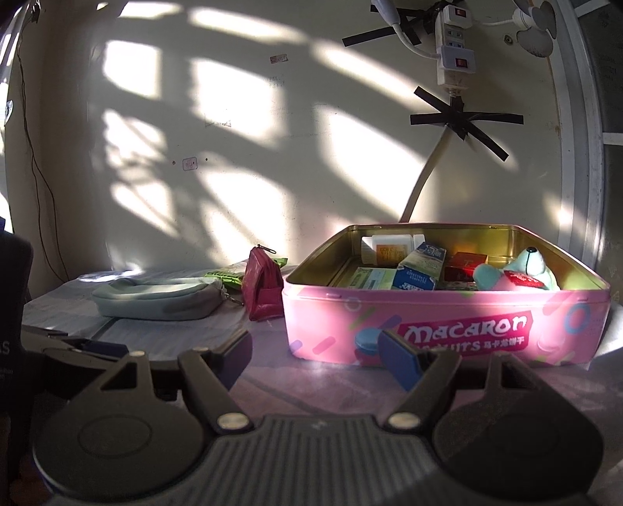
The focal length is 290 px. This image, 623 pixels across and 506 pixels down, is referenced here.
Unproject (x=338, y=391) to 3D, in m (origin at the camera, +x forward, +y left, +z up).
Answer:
(0.209, -0.015, -0.095)

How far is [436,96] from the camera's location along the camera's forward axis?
0.418 metres

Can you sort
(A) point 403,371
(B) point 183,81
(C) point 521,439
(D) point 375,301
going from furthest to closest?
(B) point 183,81
(D) point 375,301
(A) point 403,371
(C) point 521,439

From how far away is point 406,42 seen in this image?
336 mm

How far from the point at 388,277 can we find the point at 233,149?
0.364 meters

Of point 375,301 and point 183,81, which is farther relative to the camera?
point 183,81

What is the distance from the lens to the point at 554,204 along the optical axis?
1.463 feet

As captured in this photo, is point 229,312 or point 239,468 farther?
point 229,312

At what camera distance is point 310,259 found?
318 mm

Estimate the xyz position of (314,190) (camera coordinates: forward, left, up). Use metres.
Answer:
(0.503, 0.007, 0.136)

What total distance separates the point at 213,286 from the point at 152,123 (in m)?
0.405

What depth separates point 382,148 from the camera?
0.464 metres

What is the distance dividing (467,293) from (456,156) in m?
0.368

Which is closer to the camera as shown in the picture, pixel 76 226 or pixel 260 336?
pixel 260 336

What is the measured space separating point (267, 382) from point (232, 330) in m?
0.107

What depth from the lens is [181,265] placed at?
58.6cm

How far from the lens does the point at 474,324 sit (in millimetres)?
193

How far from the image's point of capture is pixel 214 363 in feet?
0.317

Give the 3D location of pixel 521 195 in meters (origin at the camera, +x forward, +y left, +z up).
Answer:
(0.453, -0.395, 0.142)

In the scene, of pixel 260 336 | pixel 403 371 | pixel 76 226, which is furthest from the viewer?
pixel 76 226

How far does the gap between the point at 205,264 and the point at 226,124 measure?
287mm

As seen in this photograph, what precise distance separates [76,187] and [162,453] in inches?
33.01

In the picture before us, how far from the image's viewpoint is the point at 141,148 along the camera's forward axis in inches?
19.84
